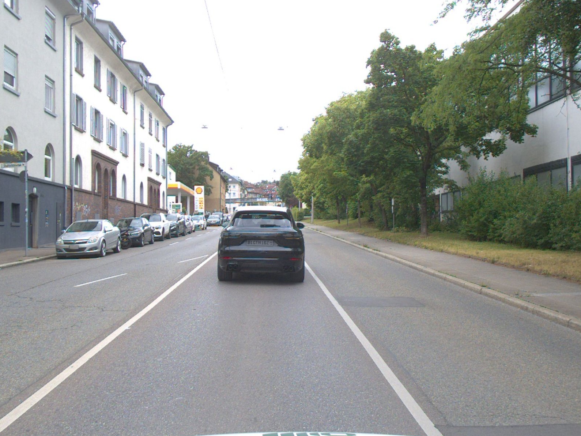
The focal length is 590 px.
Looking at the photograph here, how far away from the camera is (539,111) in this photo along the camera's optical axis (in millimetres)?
27503

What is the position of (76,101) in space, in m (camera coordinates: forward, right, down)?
(31.93, -11.68, -6.08)

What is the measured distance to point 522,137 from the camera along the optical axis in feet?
87.0

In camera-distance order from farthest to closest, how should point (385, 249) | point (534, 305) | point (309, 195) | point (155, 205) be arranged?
point (309, 195)
point (155, 205)
point (385, 249)
point (534, 305)

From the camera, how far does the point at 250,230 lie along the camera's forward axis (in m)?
12.4

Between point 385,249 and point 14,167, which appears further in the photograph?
point 385,249

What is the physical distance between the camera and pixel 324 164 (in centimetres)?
5136

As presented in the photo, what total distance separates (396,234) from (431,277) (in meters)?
18.8

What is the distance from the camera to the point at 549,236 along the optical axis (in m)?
19.5

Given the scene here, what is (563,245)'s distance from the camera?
19399 mm

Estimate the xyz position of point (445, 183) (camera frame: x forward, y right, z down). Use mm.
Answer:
(35786, 9318, -2015)

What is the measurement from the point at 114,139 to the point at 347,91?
2349cm

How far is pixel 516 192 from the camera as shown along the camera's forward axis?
78.5 ft

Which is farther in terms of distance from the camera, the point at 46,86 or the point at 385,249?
the point at 46,86

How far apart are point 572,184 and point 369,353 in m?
18.2

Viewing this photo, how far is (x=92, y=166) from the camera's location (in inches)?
1377

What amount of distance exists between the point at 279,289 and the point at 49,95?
21.5 meters

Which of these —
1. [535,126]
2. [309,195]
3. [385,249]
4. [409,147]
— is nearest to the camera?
[385,249]

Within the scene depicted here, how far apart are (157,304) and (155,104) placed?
148 feet

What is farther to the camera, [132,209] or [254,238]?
[132,209]

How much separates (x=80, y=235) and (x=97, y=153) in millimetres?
14832

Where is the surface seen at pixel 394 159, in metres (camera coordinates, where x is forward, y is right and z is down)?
(27.91, 4.90, -2.63)

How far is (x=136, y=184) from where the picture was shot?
46.9 meters
